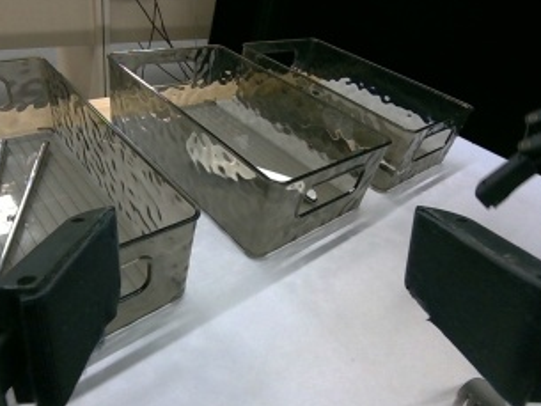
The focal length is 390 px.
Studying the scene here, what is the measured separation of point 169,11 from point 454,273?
1.687m

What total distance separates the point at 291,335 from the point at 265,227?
79 millimetres

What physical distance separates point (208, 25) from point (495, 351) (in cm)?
177.9

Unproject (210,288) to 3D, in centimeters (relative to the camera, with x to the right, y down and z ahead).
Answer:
(-4.4, 6.2, 27.7)

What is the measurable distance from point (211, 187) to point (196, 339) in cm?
12.5

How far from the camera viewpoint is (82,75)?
1.468 meters

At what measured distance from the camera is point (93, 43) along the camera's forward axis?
1421mm

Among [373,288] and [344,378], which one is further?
[373,288]

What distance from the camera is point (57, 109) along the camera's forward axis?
352 millimetres

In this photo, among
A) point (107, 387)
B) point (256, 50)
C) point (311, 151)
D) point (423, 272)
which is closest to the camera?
point (423, 272)

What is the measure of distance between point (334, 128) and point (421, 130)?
0.086 m

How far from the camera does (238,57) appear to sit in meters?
0.465

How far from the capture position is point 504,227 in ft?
1.415

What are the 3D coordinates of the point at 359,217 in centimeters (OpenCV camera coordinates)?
(8.6, 1.4, 38.8)

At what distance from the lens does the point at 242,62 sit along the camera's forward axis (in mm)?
465

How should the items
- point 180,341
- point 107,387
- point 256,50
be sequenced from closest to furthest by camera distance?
point 107,387 → point 180,341 → point 256,50

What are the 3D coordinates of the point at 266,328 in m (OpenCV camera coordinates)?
(-0.003, 0.085, 0.261)

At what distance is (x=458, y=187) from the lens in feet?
1.588

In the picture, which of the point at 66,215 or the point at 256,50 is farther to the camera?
the point at 256,50

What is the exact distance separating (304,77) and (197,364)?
349mm

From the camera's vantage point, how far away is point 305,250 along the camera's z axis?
0.332 metres

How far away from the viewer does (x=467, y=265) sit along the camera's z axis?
0.086 m

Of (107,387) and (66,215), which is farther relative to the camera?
(66,215)
